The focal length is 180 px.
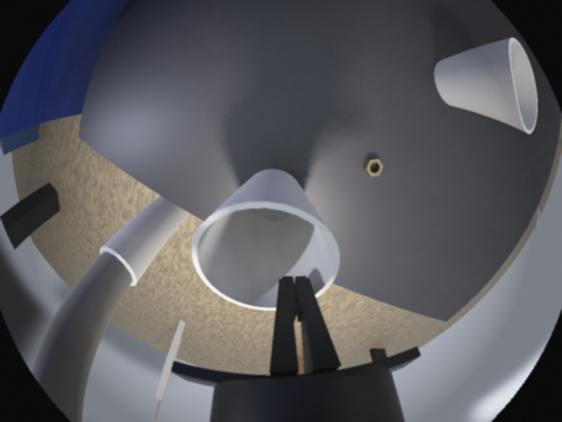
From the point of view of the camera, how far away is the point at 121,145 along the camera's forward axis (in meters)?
0.15

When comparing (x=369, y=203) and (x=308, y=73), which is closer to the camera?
(x=308, y=73)

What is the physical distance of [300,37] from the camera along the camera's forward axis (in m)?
0.11

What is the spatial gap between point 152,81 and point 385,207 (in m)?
0.28

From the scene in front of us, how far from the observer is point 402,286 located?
9.90 inches

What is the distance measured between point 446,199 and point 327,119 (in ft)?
0.63

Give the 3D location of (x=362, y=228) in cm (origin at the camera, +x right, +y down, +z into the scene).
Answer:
(9.2, 1.9, 19.5)

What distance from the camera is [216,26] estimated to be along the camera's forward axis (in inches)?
3.90

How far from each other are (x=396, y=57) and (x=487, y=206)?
0.978 ft

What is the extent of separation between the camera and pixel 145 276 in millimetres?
1179

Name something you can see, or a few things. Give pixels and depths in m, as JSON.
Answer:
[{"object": "cup", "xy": [264, 242], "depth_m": 0.161}, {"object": "nut", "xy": [376, 169], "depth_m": 0.160}]

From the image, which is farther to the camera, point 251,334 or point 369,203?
point 251,334

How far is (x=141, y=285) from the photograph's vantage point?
4.097 feet

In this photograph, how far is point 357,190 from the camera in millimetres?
174

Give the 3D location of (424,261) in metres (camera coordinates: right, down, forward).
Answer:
(0.230, 0.081, 0.226)

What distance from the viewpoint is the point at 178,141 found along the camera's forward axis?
0.15 metres

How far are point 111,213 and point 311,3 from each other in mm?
1470

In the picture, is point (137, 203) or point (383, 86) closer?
point (383, 86)
